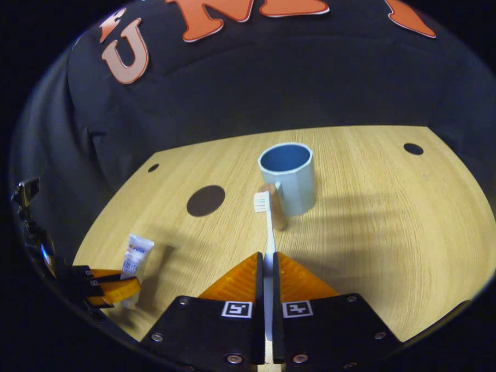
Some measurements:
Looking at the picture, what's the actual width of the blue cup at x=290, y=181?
It measures about 7.1 cm.
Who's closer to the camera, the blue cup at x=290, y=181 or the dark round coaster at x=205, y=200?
That would be the blue cup.
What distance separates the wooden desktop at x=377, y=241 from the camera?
19.5 cm or so.
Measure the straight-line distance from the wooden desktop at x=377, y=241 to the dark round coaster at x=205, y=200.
About 33.3 cm apart.
